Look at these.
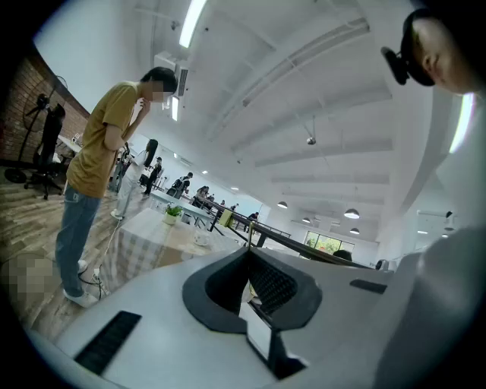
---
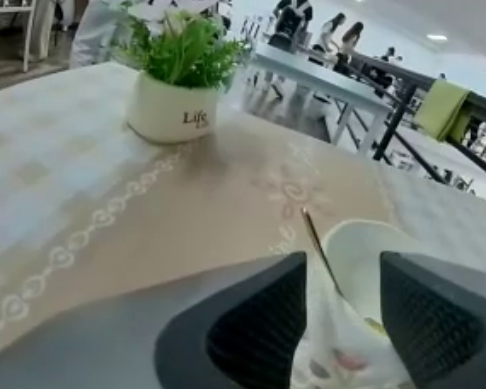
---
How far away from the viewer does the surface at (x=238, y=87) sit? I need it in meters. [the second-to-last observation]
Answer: About 1.92 m
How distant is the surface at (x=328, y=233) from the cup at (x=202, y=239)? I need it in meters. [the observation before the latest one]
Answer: About 6.97 m
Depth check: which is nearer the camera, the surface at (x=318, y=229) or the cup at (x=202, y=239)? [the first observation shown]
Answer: The cup at (x=202, y=239)
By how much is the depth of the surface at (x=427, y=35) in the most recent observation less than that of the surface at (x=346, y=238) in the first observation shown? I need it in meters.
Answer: 1.72 m
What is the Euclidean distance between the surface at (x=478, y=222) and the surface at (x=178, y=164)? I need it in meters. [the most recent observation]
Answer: About 0.53 m
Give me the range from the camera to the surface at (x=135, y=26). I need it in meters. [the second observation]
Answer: About 0.24 m
